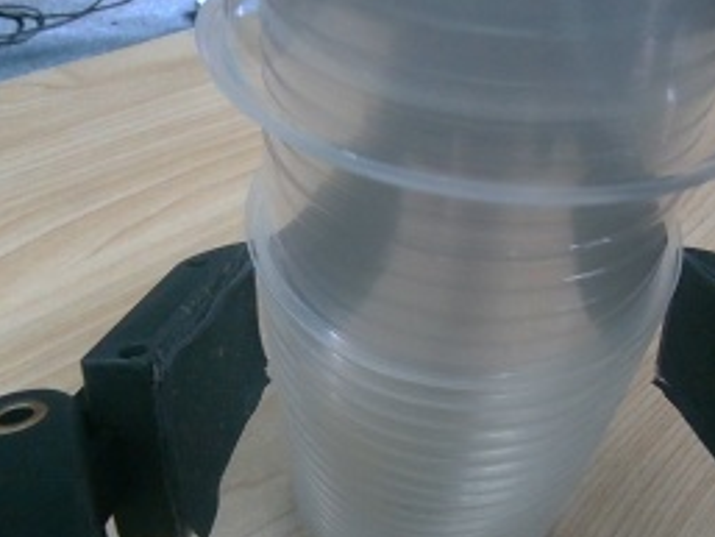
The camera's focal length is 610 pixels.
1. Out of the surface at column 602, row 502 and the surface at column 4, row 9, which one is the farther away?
the surface at column 4, row 9
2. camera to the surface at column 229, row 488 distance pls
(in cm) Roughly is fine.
16 centimetres
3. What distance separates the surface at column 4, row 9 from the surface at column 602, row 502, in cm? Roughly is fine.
203 centimetres
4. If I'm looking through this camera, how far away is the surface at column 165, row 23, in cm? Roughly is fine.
169 centimetres
